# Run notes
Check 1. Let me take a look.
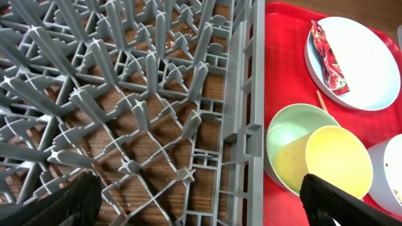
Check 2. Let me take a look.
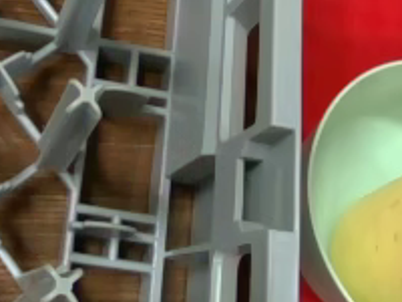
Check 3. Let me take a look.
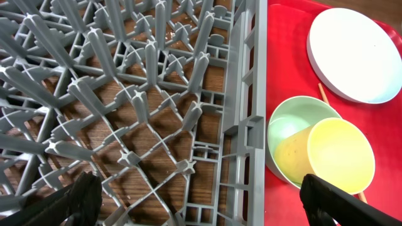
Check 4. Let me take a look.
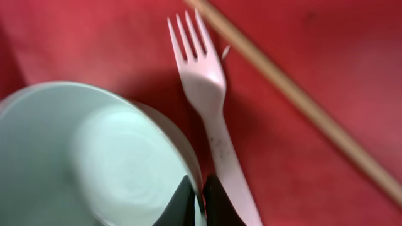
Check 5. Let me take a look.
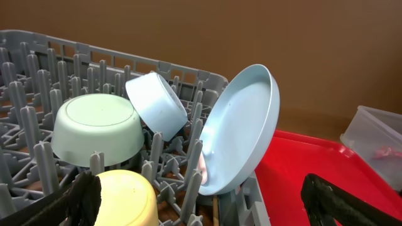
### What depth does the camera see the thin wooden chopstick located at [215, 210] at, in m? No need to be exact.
0.26 m.

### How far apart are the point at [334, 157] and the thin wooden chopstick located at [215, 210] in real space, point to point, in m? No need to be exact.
0.37 m.

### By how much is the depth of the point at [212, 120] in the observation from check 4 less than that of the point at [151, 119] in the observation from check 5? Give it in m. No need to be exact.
0.16 m.

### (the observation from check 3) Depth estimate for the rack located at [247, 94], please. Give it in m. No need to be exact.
0.23 m.

